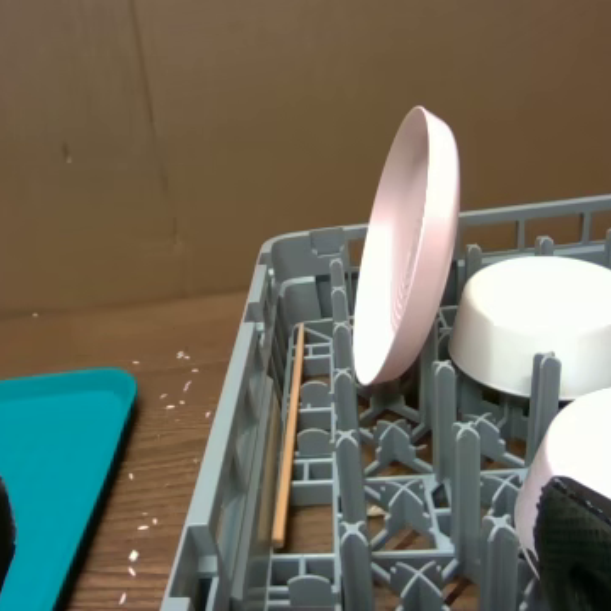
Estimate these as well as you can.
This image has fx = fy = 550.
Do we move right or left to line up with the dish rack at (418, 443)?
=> Right.
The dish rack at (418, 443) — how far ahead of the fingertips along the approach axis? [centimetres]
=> Roughly 21.9 cm.
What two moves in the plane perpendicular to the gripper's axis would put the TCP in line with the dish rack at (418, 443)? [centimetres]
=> 9.4 cm to the right; 16.2 cm down.
